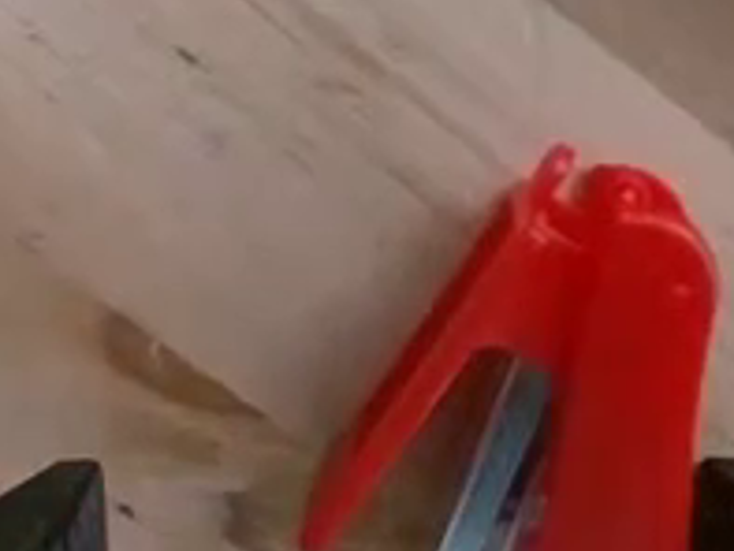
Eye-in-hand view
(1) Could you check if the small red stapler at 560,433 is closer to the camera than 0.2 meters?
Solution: Yes
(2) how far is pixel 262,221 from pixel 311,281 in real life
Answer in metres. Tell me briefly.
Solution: In the real scene, pixel 311,281 and pixel 262,221 are separated by 0.007 meters, point to point.
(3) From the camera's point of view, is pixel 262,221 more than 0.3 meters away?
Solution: No
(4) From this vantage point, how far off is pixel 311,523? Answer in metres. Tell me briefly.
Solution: Pixel 311,523 appears at a camera distance of 0.114 meters.
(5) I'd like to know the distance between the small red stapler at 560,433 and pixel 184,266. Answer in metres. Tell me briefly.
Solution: The real-world distance between the small red stapler at 560,433 and pixel 184,266 is approximately 0.037 meters.
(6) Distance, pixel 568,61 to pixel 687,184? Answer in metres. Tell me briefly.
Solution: The estimated distance from pixel 687,184 to pixel 568,61 is 0.015 meters.
